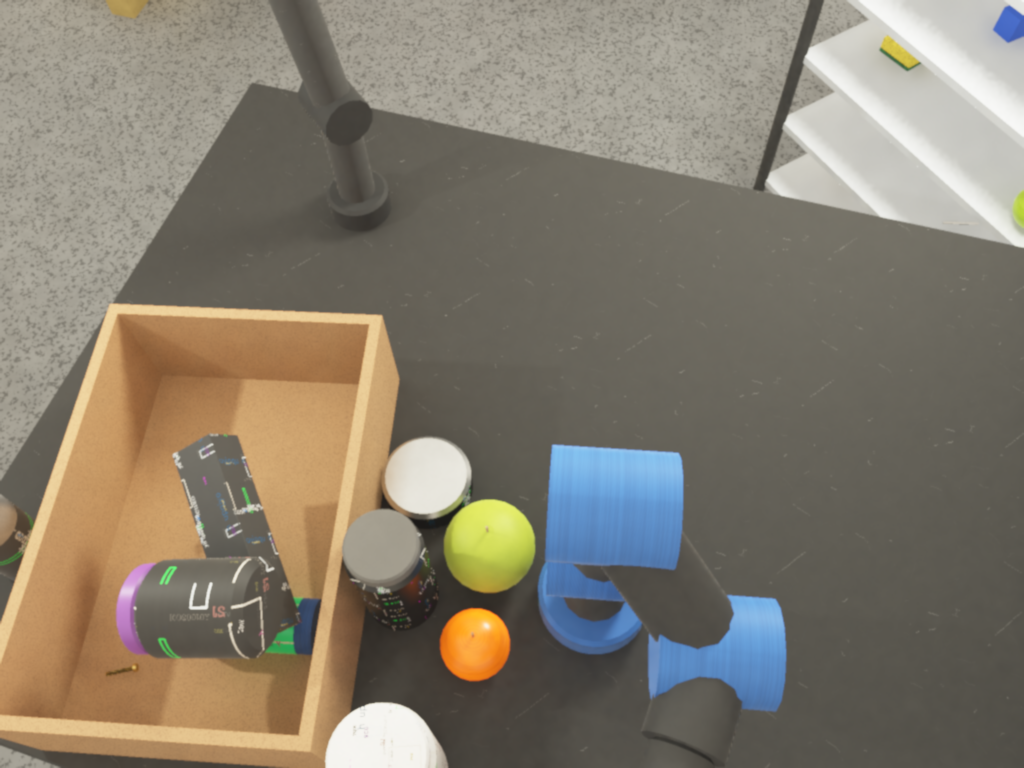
breadth of the jar at (391,569) ... 6cm
the can at (427,481) or the jar at (391,569) in front ... The jar
depth reading for the box at (230,508) ... 76cm
true distance the box at (230,508) to the can at (427,481) ... 18cm
